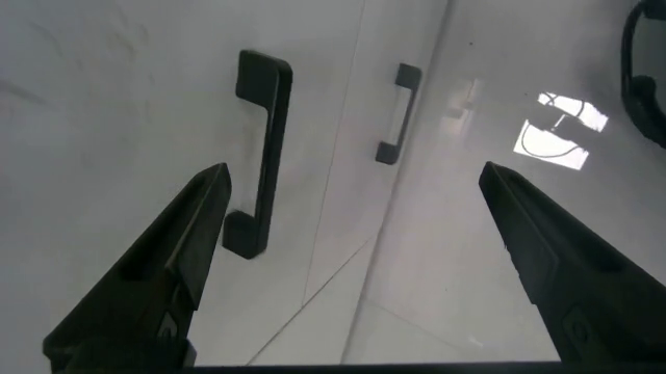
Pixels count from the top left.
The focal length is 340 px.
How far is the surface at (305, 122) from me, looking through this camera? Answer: approx. 22.6 cm
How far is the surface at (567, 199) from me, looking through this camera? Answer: approx. 44.4 cm
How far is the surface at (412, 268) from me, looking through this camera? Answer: approx. 57.3 cm
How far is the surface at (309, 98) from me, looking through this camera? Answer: approx. 22.1 cm
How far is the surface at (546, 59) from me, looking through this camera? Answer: approx. 45.4 cm
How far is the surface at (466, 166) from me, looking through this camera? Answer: approx. 53.5 cm
